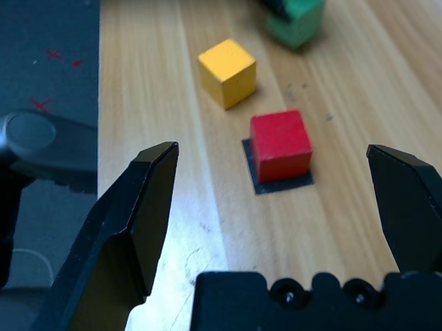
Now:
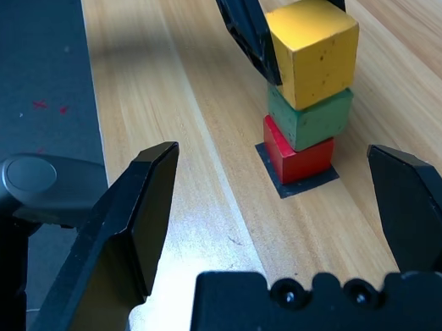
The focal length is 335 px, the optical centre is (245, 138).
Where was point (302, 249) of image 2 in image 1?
[265, 245]
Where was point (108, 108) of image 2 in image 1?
[109, 82]
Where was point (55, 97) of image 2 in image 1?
[69, 50]
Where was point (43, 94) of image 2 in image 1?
[58, 45]
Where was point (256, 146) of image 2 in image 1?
[243, 141]
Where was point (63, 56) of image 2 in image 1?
[81, 9]
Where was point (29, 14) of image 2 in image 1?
out of view
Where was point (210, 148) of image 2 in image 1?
[198, 136]
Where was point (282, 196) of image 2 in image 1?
[257, 193]
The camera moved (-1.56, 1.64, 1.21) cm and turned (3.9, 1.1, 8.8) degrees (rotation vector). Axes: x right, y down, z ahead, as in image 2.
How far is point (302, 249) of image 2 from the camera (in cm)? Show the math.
Same point in image 1: (265, 245)
Lens distortion: small
With the camera's turn undone = (265, 245) rotated by (-3.9, -1.1, -8.8) degrees = (277, 266)
Disparity in x = 277 − 302 = -25 px
Pixels from centre = 277 − 245 = 32 px
Depth = (focal length × move right − pixels from centre × move ahead) / disparity = (335 × (-1.56) − 32 × 1.21) / (-25) = (-522.6 − 38.72) / (-25) = -561.32 / (-25) = 22.5 cm
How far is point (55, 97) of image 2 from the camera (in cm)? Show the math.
Same point in image 1: (69, 50)
Lens distortion: small
With the camera's turn undone = (69, 50) rotated by (-3.9, -1.1, -8.8) degrees = (53, 101)
Disparity in y = 101 − 97 = 4 px, too small to triangulate
Estimated depth ≈ 147.0 cm
